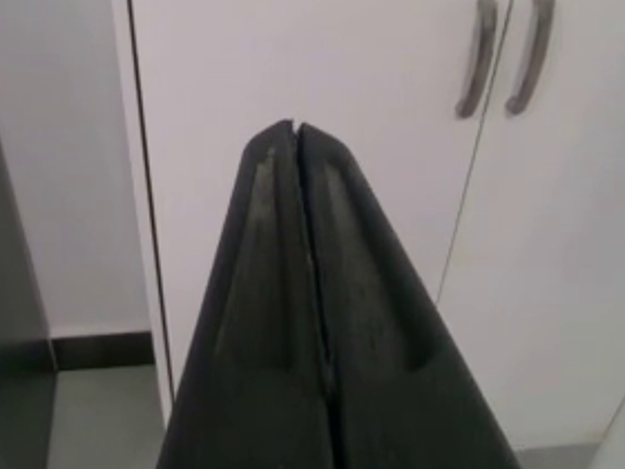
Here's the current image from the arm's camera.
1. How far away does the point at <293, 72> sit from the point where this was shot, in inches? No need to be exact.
19 in.
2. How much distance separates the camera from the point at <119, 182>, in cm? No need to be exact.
87 cm.
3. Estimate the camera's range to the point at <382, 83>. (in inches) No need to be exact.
20 in.
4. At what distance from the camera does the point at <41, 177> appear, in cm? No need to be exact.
85 cm.
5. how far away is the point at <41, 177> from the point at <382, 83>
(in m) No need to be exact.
0.50 m.
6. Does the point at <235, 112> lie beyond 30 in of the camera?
No.
